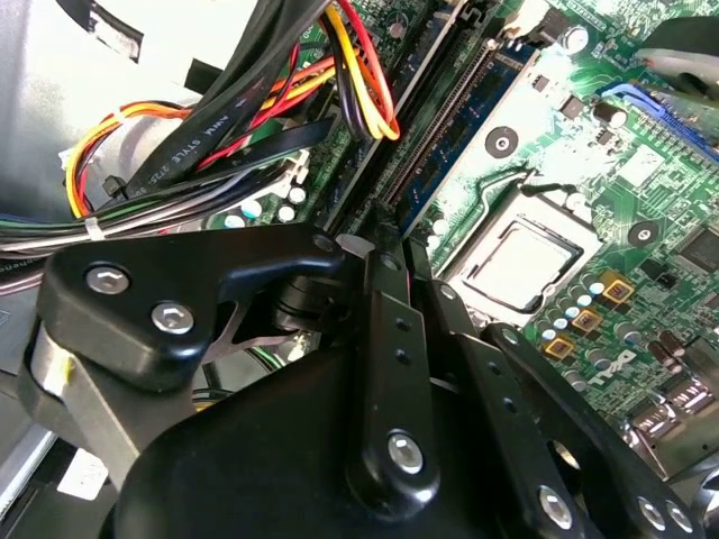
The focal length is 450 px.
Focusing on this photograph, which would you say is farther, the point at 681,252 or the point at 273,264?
the point at 681,252

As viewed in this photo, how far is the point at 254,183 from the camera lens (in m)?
0.127

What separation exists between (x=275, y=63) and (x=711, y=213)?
0.595 ft

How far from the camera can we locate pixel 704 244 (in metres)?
0.182

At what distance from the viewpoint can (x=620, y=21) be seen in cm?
14.0

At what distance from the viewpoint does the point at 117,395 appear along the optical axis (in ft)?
0.214

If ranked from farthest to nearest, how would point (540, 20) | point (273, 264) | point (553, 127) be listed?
point (553, 127), point (540, 20), point (273, 264)

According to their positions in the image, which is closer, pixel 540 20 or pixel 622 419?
pixel 540 20

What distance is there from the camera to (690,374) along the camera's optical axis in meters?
0.217

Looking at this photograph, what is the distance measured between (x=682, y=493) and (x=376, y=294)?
6.94 inches

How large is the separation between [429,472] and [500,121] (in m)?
0.130

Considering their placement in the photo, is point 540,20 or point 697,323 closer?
point 540,20

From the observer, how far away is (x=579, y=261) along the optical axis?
0.594 feet

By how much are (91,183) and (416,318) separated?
159 mm

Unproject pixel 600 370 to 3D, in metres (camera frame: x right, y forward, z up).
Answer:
(0.117, 0.213, -0.050)

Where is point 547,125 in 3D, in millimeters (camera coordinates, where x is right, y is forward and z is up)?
(68, 158, 51)

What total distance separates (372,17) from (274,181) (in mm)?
61

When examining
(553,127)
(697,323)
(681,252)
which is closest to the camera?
(553,127)

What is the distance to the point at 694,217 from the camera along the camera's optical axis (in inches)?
6.96

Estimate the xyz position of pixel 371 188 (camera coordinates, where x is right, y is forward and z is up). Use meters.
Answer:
(0.005, 0.165, 0.029)

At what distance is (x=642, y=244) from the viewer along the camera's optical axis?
183 mm

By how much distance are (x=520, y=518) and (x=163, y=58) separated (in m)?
0.118

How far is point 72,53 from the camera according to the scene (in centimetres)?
16.6
